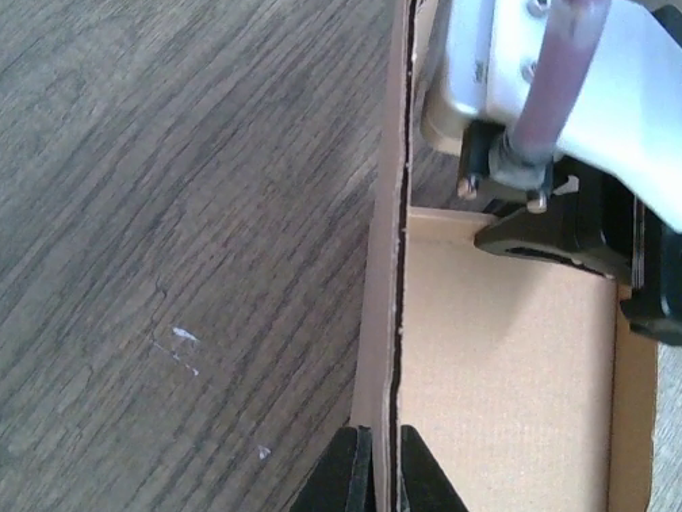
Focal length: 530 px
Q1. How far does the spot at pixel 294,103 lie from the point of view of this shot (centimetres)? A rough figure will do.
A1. Roughly 26cm.

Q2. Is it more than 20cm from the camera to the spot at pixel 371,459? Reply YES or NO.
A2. NO.

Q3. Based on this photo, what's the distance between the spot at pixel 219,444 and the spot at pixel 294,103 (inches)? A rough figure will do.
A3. Roughly 6in.

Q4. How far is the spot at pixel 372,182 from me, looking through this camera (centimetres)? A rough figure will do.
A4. Roughly 26cm.

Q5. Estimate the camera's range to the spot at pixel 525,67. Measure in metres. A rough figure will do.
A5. Roughly 0.13m.

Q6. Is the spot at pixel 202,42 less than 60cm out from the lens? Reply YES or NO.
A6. YES.

